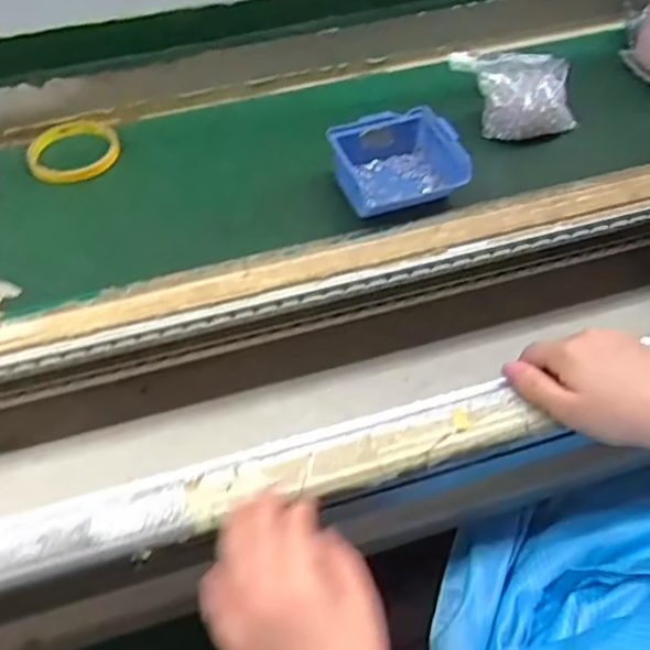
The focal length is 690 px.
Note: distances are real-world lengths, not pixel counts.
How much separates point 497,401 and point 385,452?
0.091m

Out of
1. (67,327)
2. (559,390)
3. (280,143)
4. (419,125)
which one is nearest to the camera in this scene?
(559,390)

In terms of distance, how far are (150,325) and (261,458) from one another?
152mm

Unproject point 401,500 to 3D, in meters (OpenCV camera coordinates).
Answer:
(0.056, 0.128, 0.507)

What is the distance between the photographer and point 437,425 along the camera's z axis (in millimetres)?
482

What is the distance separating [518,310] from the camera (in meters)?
0.662

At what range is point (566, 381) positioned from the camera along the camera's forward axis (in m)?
0.472

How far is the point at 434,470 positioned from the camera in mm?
482

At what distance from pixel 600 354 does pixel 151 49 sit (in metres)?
1.656

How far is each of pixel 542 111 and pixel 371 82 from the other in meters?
0.186

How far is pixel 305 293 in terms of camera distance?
56.2 centimetres

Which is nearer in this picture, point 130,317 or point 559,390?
point 559,390

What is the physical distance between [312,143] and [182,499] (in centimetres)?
39.3

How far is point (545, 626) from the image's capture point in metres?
0.501

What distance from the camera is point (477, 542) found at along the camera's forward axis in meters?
0.577

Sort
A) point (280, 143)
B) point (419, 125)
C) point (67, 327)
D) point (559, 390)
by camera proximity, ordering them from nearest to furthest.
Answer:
1. point (559, 390)
2. point (67, 327)
3. point (419, 125)
4. point (280, 143)

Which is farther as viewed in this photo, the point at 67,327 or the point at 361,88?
the point at 361,88

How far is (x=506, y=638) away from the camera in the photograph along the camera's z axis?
505 mm

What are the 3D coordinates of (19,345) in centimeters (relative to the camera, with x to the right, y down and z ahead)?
(-23.2, 1.5, 52.6)

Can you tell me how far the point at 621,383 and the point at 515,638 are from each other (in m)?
0.203

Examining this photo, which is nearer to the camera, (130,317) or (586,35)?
(130,317)

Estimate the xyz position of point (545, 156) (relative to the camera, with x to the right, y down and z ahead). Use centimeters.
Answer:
(21.3, -16.2, 67.0)

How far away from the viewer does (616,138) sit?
67.1 cm
